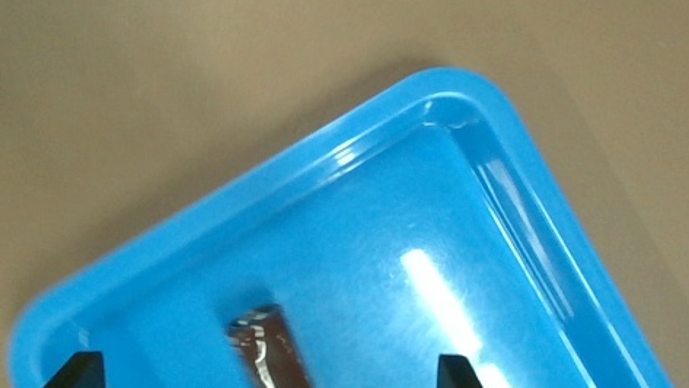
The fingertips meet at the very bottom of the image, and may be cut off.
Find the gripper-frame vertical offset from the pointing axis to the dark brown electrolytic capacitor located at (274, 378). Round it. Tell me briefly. Go 5cm down.
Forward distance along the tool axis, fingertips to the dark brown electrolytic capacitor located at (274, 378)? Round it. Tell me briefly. Around 10cm to go.
